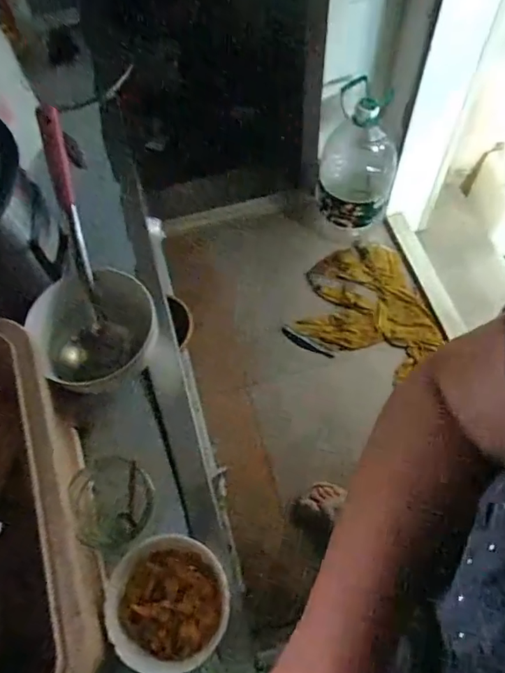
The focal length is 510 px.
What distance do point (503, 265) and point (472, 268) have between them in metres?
0.127

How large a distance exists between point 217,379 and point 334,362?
1.138 ft

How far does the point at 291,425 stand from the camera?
1.462 meters

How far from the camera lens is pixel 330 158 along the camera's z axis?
1474 millimetres

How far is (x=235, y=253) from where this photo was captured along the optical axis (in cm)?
157.7

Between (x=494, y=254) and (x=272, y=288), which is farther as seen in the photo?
(x=494, y=254)

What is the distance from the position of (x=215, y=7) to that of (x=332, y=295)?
2.680ft

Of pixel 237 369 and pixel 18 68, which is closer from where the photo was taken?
pixel 18 68

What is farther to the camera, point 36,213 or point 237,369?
point 237,369

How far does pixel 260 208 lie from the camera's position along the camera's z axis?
1.590 m

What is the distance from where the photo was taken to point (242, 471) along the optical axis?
1439 millimetres

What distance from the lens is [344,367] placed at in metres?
1.482

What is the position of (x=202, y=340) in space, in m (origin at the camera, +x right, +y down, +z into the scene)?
(-0.140, 0.012, 1.442)

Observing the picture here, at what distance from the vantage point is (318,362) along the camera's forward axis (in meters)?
1.488

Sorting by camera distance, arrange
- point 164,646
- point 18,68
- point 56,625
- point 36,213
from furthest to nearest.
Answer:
point 18,68
point 36,213
point 164,646
point 56,625

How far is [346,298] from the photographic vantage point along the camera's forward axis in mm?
1569

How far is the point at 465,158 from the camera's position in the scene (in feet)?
6.148

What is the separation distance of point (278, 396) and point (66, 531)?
1053 millimetres

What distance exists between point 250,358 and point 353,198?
0.568 m

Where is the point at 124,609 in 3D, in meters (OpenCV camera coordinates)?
(-0.123, 0.263, 0.489)

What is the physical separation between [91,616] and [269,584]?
29.69 inches

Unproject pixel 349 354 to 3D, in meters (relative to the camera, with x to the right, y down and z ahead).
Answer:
(0.285, 0.053, 1.498)

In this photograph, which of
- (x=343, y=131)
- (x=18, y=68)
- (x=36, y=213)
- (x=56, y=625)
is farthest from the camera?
(x=343, y=131)
